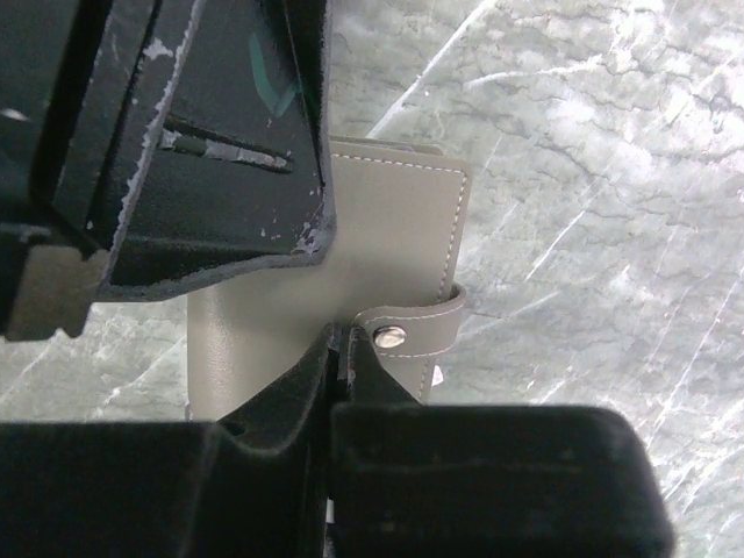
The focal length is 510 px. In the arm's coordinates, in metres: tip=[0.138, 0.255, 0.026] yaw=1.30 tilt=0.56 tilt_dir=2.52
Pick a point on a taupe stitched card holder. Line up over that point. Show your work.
Taupe stitched card holder: at (381, 287)
Spot straight below the gripper: (334, 311)
Offset right in the picture ≈ 0.013 m
Offset up in the picture ≈ 0.014 m
Picture right, in the arm's axes = (cos(yaw), sin(yaw)) = (cos(1.30), sin(1.30)) = (0.267, 0.964)
Picture up, in the arm's axes = (-sin(yaw), cos(yaw)) = (-0.964, 0.267)
Move = offset right × picture right + offset up × picture up = 0.013 × (0.267, 0.964) + 0.014 × (-0.964, 0.267) = (-0.010, 0.016) m
New position = tip + move = (0.138, 0.255) + (-0.010, 0.016) = (0.128, 0.271) m
Length of the move = √((-0.010)² + 0.016²) = 0.019 m
Lined up before moving (within 0.02 m)? 0.019 < 0.02, so yes
